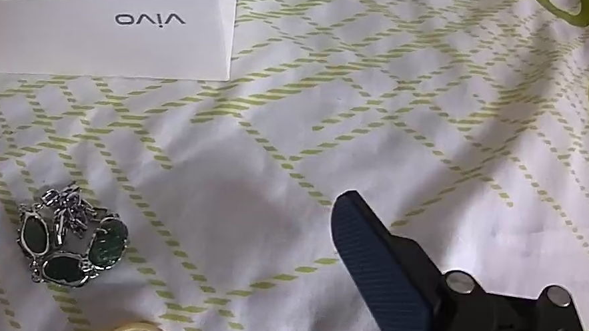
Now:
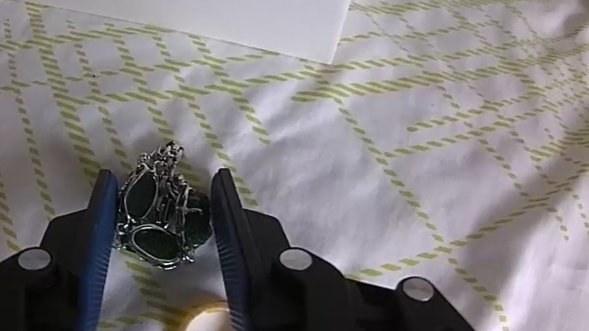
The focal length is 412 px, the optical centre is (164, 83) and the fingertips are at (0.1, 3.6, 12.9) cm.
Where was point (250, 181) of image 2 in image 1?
[154, 205]
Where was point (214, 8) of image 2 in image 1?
[106, 50]
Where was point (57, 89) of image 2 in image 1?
out of view
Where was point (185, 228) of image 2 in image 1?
[92, 252]
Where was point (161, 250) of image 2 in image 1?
[69, 275]
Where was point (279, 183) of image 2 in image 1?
[183, 203]
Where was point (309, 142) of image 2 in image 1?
[211, 160]
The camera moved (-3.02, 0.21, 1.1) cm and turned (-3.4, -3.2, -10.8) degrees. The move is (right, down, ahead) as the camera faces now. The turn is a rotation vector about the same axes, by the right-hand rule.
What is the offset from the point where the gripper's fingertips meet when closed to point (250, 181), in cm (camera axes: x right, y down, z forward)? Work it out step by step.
Match in image 1: (154, 205)
Lens distortion: small
With the camera's turn undone = (154, 205) rotated by (3.4, 3.2, 10.8) degrees = (157, 177)
Parallax in x = 157 - 250 = -93 px
Pixels from centre = 157 - 164 = -7 px
Depth = (focal length * move right - pixels from centre * move ahead) / parallax = (412 * (-3.02) - (-7) * 1.1) / (-93) = (-1244.24 - (-7.7)) / (-93) = -1236.54 / (-93) = 13.3 cm
Right of the camera: about 2.9 cm
Down from the camera: about 3.3 cm
Offset = (right, down, depth) - fingertips = (2.9, 3.3, 13.3) - (0.1, 3.6, 12.9) = (2.8, -0.3, 0.4) cm
Between the fingers? maybe
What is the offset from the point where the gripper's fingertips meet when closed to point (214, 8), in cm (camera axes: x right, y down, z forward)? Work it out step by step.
Match in image 1: (106, 50)
Lens distortion: small
With the camera's turn undone = (106, 50) rotated by (3.4, 3.2, 10.8) degrees = (138, 17)
Parallax in x = 138 - 214 = -76 px
Pixels from centre = 138 - 164 = -26 px
Depth = (focal length * move right - pixels from centre * move ahead) / parallax = (412 * (-3.02) - (-26) * 1.1) / (-76) = (-1244.24 - (-28.6)) / (-76) = -1215.64 / (-76) = 16.0 cm
Right of the camera = (x - centre x) * depth / focal length = (214 - 164) * 16.0 / 412 = 1.9 cm
Down from the camera = (y - centre y) * depth / focal length = (8 - 83) * 16.0 / 412 = -2.9 cm
Offset = (right, down, depth) - fingertips = (1.9, -2.9, 16.0) - (0.1, 3.6, 12.9) = (1.8, -6.5, 3.1) cm
Between the fingers? no
